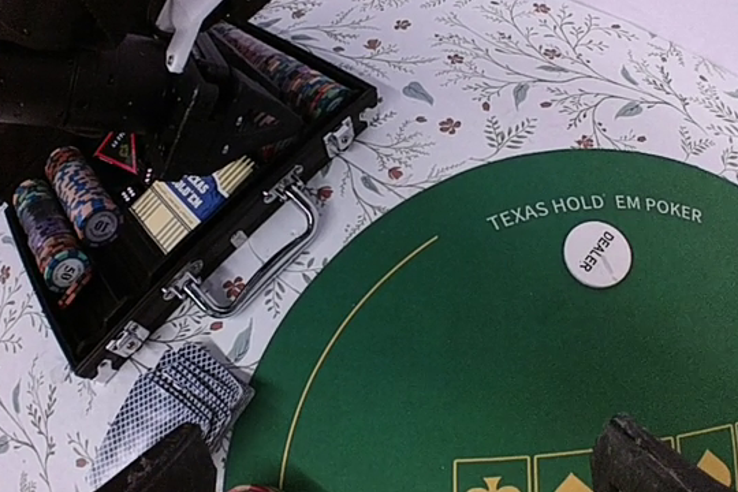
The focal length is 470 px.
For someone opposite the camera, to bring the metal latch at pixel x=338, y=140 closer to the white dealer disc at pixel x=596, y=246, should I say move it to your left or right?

left

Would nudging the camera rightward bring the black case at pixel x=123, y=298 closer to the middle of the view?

no

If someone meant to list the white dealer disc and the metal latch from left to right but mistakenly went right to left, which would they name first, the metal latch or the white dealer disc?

the white dealer disc

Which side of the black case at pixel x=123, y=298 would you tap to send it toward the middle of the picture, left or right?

left

